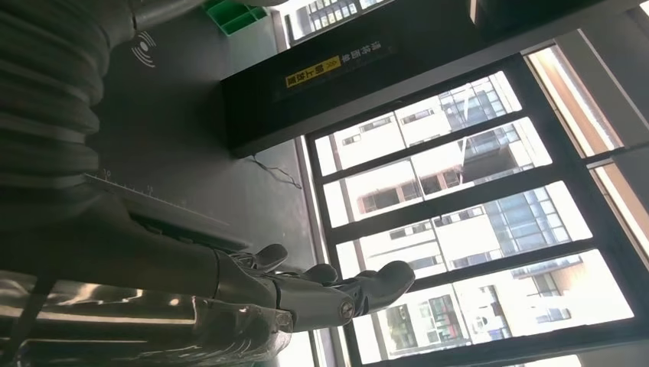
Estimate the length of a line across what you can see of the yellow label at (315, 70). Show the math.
Physical size: about 9.2 cm
Opposite edges: (286, 83), (339, 60)
Size in the image = sqrt((339 - 286)^2 + (83 - 60)^2) = 58 px
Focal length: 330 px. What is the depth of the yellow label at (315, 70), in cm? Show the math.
Depth = focal length * physical size / size in the image = 330 * 9.2 / 58 = 52.3 cm
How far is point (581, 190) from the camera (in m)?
2.62
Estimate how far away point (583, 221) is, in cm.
254.4
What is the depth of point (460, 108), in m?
3.29
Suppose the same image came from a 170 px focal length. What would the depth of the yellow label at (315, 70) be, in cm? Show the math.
Depth = focal length * physical size / size in the image = 170 * 9.2 / 58 = 27.0 cm
